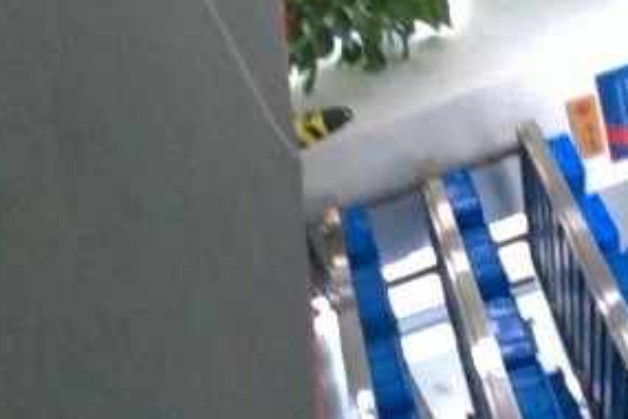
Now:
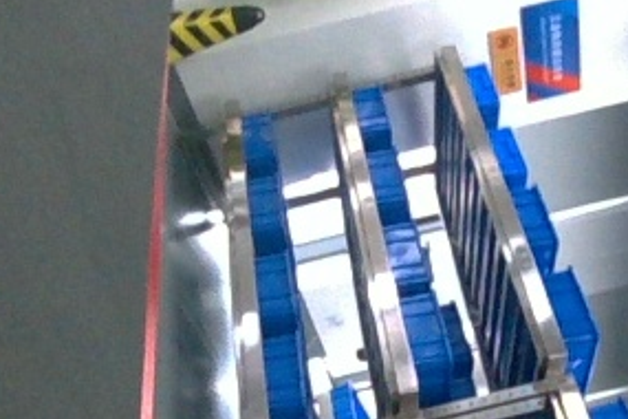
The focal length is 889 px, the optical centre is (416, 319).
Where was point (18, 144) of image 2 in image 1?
[228, 365]
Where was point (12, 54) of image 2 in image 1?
[214, 291]
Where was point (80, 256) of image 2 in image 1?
out of view
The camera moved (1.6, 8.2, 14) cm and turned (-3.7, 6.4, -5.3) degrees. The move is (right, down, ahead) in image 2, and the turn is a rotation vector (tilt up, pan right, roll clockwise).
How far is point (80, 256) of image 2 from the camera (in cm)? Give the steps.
Match in image 1: out of view, so can't triangulate
Depth ≈ 59.5 cm
